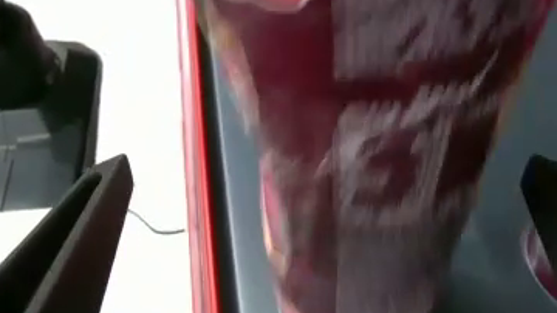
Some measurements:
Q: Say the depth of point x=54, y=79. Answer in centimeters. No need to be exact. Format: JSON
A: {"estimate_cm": 50}
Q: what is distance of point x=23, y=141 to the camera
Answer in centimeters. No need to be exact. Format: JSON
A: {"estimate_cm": 47}
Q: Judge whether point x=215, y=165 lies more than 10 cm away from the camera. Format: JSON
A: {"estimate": true}
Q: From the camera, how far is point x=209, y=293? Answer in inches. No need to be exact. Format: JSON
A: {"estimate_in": 9}
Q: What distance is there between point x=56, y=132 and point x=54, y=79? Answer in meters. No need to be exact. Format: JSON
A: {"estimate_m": 0.06}
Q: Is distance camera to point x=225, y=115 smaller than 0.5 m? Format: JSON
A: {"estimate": true}
